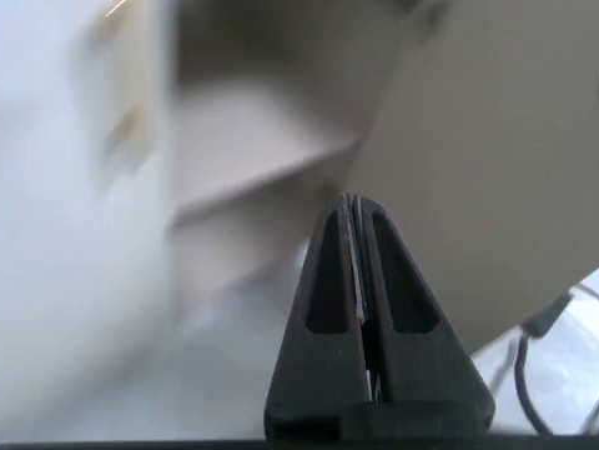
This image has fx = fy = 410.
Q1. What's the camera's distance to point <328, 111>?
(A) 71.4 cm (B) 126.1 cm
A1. A

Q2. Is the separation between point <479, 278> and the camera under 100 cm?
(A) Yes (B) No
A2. A

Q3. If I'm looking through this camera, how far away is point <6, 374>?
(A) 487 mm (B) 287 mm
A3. A

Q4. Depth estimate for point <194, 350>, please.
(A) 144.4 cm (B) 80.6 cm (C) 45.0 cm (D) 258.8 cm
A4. B

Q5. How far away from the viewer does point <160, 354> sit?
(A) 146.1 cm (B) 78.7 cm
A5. B

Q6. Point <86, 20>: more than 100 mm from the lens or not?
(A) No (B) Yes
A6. B

